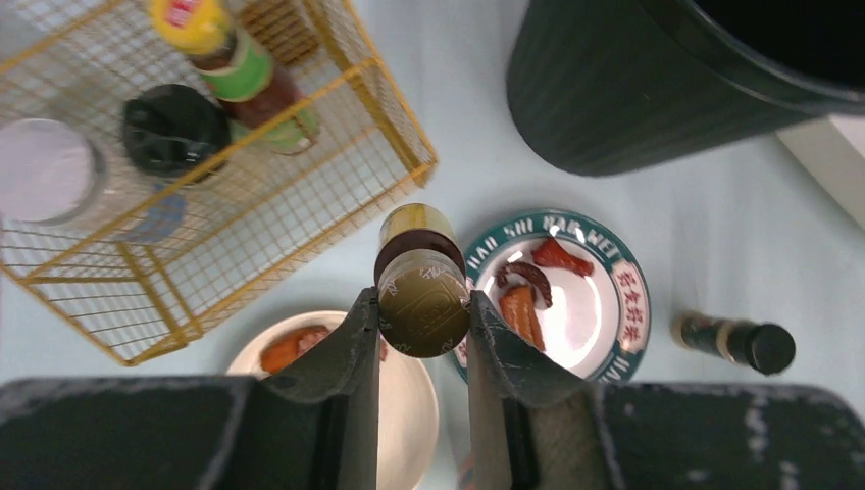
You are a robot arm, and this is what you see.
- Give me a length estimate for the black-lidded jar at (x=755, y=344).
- Somewhere around 10.2 cm.
